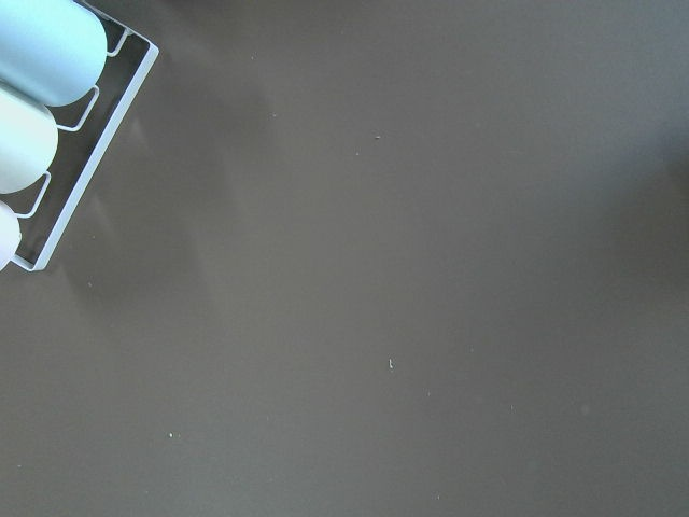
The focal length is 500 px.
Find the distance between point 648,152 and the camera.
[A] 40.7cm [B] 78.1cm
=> A
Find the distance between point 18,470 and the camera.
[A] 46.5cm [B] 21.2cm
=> A
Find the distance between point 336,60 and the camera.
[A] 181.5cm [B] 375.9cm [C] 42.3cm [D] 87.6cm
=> C
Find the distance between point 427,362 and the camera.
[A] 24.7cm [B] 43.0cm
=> B
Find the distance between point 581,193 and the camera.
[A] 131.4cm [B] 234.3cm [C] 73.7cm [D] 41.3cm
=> D
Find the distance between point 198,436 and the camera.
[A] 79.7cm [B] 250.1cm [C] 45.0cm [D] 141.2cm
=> C
